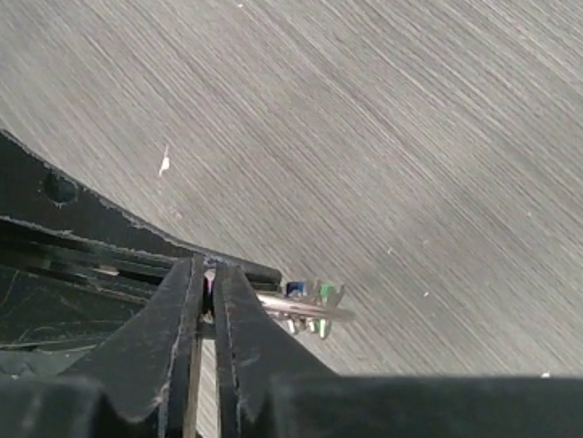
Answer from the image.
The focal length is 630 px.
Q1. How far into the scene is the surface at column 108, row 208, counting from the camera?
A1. 159 mm

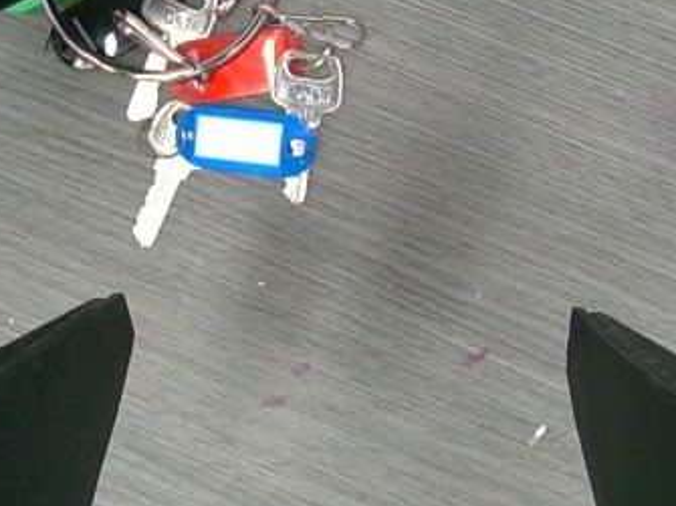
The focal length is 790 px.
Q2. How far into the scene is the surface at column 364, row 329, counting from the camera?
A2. 279 mm

